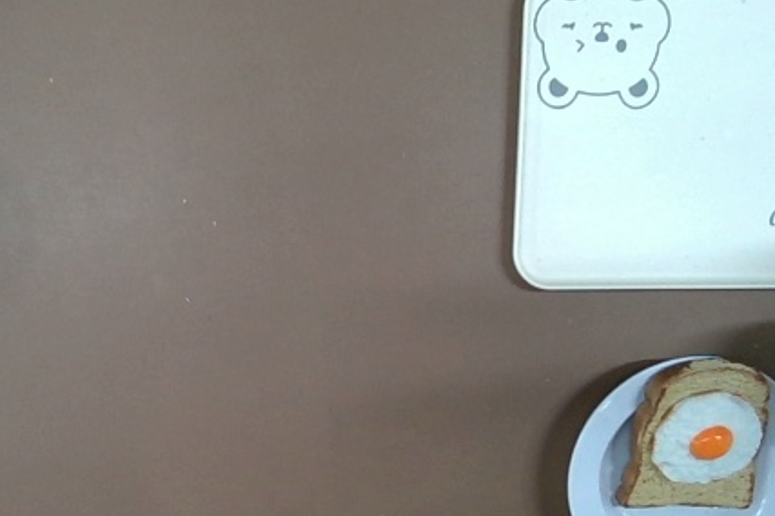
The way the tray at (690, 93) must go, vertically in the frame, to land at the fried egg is down.
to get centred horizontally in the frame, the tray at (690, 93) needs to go left.
